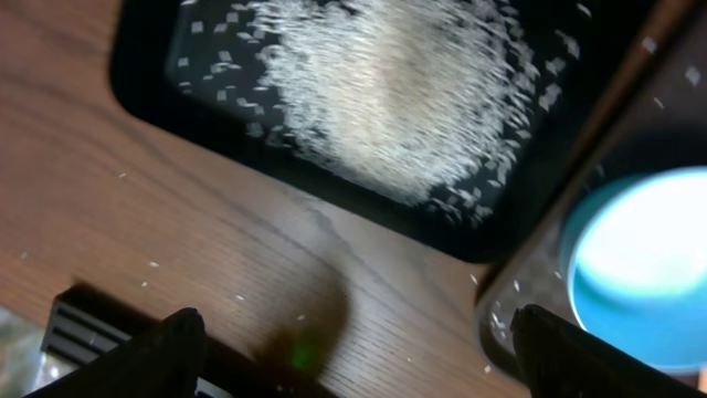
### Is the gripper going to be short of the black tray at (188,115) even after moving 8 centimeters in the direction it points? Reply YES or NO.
YES

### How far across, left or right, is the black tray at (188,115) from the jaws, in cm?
12.0 centimeters to the left or so.

